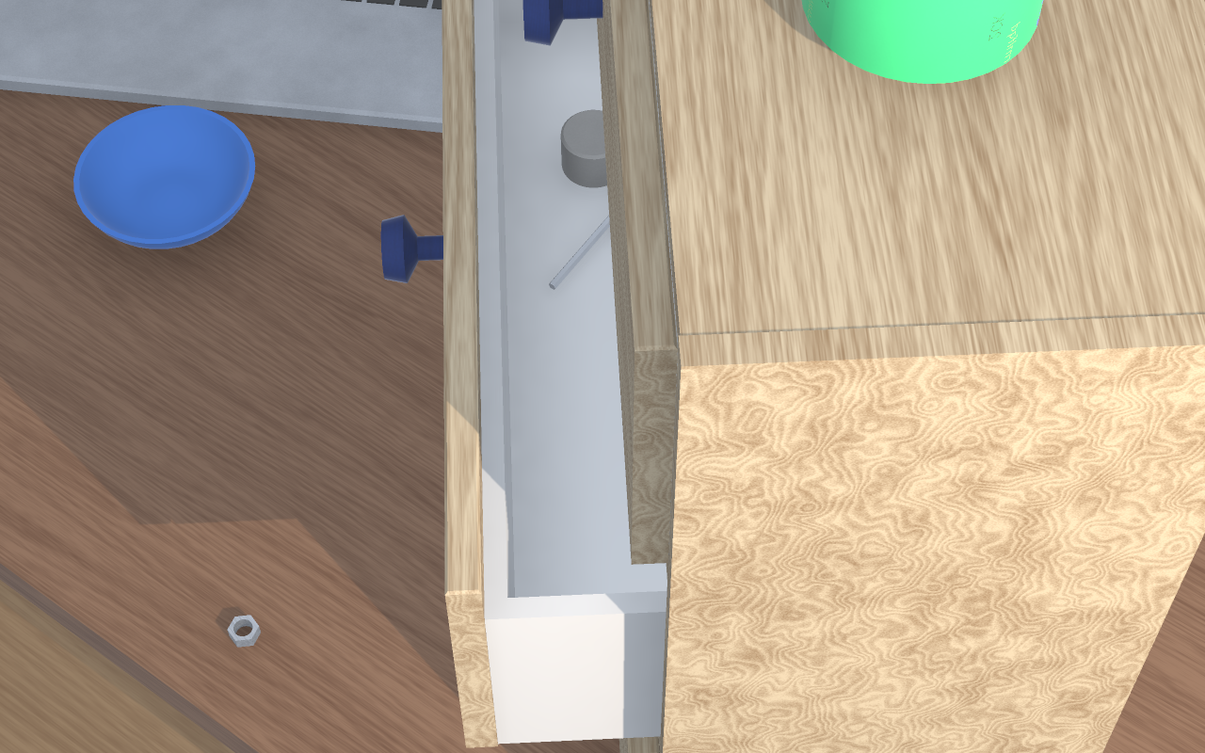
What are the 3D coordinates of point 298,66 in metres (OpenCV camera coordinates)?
(-0.171, -0.174, 1.166)

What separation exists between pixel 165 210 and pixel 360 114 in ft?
0.39

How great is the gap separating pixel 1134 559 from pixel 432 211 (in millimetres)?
554

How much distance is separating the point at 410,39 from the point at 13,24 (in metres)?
0.23

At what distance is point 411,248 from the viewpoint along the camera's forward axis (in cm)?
83.5

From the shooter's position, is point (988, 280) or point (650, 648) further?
point (650, 648)

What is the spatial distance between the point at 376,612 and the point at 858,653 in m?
0.34

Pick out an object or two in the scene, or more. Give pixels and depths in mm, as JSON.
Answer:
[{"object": "bowl", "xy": [165, 176], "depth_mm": 1131}, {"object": "cylinder", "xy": [585, 149], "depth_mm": 922}]

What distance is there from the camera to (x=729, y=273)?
22.61 inches

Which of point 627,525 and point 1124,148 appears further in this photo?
point 627,525

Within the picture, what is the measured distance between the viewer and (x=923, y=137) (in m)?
0.60

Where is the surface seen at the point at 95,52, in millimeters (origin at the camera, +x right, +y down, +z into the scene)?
(-287, -183, 1173)

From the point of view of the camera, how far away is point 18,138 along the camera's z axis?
1153 millimetres

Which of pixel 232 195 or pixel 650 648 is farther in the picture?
pixel 232 195

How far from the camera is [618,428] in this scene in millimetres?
865

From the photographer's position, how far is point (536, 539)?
83.4 centimetres

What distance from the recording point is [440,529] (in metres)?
1.01

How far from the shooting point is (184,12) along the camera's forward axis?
1.19 metres
